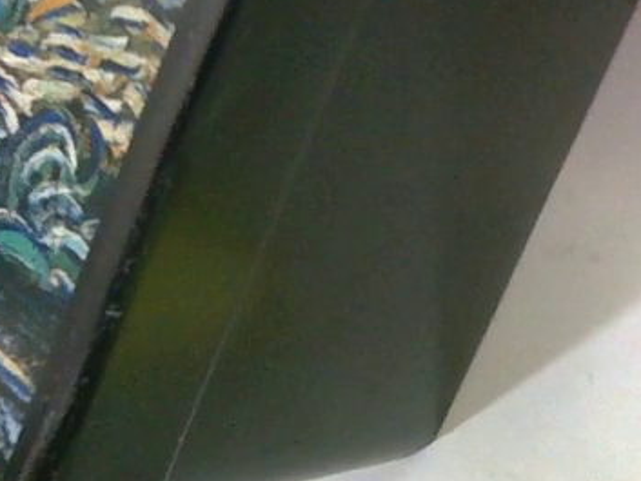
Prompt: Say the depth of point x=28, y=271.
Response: about 58 millimetres

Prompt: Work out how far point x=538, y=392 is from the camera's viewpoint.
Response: about 118 millimetres

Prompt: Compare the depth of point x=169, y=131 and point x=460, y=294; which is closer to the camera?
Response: point x=169, y=131

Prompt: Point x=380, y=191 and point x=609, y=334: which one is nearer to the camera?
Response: point x=380, y=191

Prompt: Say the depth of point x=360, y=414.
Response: about 102 millimetres

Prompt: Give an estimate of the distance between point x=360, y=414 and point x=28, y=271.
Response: about 58 millimetres

